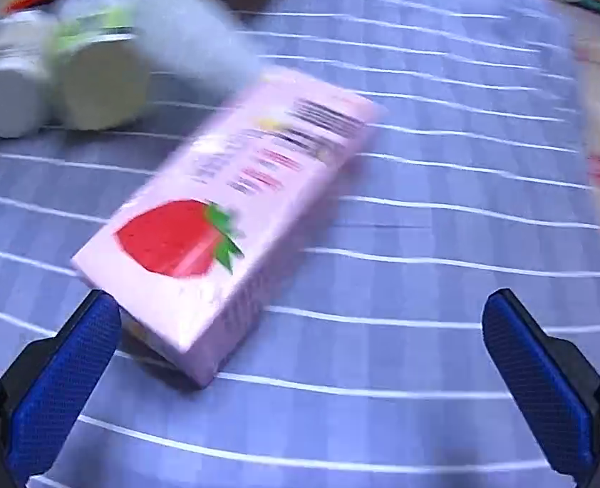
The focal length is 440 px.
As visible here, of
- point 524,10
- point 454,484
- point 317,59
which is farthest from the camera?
point 524,10

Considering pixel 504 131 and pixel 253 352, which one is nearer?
pixel 253 352

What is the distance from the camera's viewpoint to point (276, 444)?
0.133 meters

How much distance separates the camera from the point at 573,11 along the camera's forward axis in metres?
1.610

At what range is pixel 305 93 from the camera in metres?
0.169

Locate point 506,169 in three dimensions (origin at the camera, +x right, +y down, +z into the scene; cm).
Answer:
(10.6, -3.5, 20.6)

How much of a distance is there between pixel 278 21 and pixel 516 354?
0.874 ft

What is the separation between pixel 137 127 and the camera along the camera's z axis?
0.688 ft

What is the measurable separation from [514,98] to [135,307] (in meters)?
0.245

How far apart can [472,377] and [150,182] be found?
0.133 meters

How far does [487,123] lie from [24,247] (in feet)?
0.810

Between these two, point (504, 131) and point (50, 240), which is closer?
point (50, 240)

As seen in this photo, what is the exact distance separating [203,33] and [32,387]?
0.160 m

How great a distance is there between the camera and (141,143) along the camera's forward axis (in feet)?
0.669

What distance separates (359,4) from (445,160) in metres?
0.156

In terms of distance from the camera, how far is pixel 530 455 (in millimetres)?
130

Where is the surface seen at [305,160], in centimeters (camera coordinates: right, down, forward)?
(0.2, -2.9, 15.1)

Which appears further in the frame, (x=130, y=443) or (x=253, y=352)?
(x=253, y=352)

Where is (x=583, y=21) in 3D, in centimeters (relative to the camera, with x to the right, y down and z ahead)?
(134.4, -97.7, 154.2)

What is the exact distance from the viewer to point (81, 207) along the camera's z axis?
18.1 centimetres

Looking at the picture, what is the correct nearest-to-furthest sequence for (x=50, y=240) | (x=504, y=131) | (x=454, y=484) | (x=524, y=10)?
(x=454, y=484)
(x=50, y=240)
(x=504, y=131)
(x=524, y=10)

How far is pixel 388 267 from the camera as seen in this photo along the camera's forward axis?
0.173m

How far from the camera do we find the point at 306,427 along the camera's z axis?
137 millimetres
